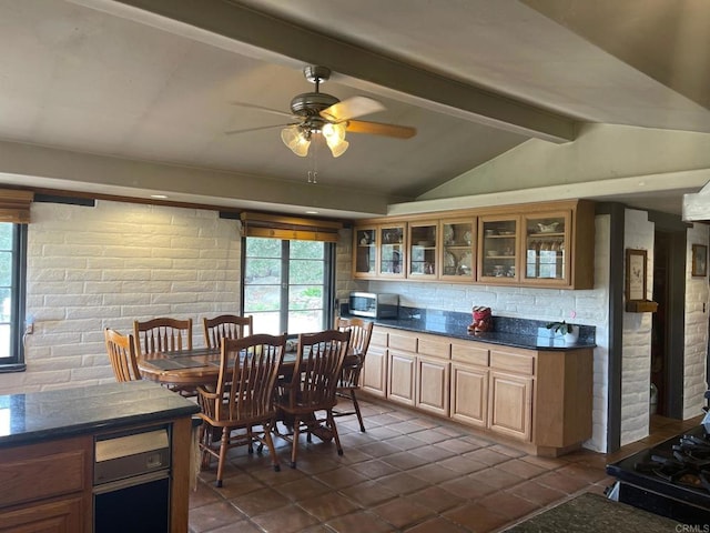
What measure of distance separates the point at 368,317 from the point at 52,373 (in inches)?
116

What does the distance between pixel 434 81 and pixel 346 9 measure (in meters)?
0.97

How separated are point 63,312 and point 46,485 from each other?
9.11 ft

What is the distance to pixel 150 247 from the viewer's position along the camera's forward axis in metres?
4.55

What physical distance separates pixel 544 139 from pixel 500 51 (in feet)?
6.90

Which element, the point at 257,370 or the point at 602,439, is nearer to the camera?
the point at 257,370

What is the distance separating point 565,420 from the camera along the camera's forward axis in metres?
3.95

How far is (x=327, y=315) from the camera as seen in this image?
19.3 feet

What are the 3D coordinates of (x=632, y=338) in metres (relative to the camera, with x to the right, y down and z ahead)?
(2.26, 0.58, 4.26)

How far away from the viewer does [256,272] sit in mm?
5312

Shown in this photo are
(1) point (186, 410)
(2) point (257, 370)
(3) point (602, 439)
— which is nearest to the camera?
(1) point (186, 410)

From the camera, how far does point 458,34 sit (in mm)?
1983

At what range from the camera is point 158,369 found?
133 inches

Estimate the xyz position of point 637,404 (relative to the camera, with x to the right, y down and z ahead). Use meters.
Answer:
(2.34, 1.14, 4.34)

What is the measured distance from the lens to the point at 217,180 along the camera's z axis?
427 centimetres

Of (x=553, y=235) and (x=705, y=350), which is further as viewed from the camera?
(x=705, y=350)

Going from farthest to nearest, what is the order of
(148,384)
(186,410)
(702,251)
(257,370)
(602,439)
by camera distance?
(702,251) → (602,439) → (257,370) → (148,384) → (186,410)

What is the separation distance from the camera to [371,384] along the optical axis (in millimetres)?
5312

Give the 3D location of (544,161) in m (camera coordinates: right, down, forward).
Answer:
(1.56, -0.86, 4.32)

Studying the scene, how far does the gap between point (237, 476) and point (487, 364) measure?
2.12 meters

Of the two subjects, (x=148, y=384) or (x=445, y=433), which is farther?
(x=445, y=433)

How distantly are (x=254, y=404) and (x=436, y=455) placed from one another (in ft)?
4.72

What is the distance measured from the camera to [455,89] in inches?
118
